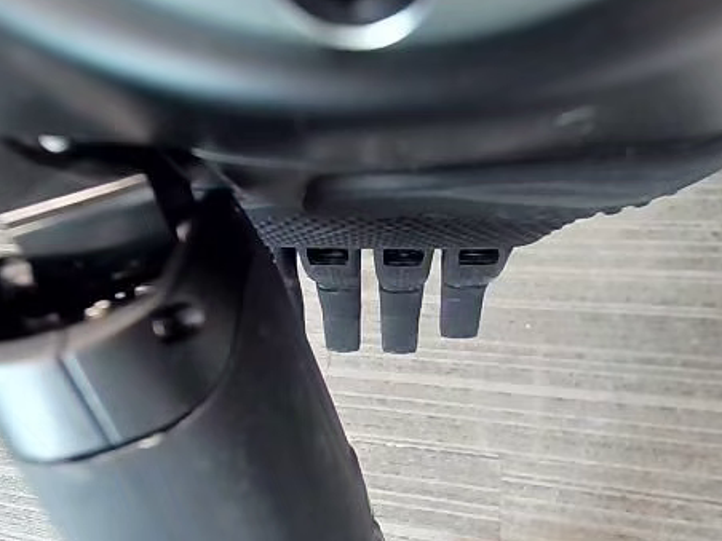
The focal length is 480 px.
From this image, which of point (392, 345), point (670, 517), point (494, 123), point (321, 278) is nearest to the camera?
point (494, 123)

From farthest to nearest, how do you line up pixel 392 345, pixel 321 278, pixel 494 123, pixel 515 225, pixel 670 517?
pixel 670 517 > pixel 392 345 > pixel 321 278 > pixel 515 225 > pixel 494 123

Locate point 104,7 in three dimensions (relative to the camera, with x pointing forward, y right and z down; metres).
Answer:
(0.045, -0.023, -0.024)

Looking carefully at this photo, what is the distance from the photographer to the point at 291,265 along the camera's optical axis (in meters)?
0.13

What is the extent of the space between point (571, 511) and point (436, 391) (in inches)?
8.22

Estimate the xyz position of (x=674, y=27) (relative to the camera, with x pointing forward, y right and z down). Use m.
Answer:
(0.052, 0.034, -0.026)

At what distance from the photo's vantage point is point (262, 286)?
68 millimetres

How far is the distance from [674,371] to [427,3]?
2.210 ft

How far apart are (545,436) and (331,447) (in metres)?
0.59

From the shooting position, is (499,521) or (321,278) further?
(499,521)

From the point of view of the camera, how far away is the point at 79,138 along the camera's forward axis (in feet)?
0.17

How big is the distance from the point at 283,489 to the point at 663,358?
657 mm

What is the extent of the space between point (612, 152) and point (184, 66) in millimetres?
54

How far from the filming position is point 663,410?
0.57 m

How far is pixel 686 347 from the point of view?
590 millimetres

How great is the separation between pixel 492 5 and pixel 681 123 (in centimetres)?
3.1

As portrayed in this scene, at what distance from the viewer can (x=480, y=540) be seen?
561 mm

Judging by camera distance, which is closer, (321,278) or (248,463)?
(248,463)

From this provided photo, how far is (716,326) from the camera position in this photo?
592 mm

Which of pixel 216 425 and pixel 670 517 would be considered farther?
pixel 670 517

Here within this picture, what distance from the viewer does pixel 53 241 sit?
0.180 ft

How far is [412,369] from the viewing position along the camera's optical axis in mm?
647

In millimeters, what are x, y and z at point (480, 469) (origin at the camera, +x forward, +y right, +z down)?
(590, 150, 253)
